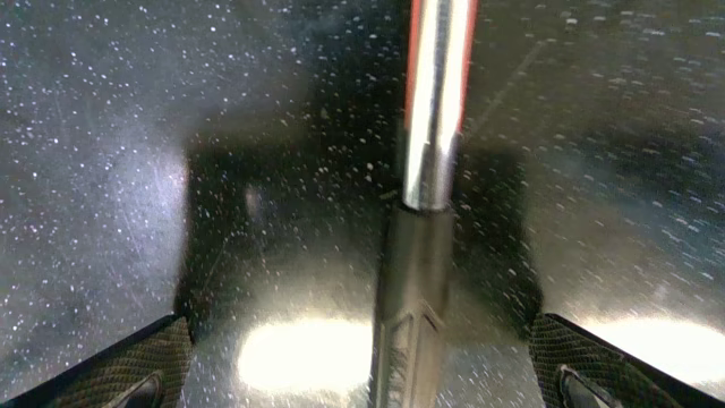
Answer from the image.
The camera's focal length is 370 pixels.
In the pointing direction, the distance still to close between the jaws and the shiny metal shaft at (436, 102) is 12 millimetres.
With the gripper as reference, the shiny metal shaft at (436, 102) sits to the right.
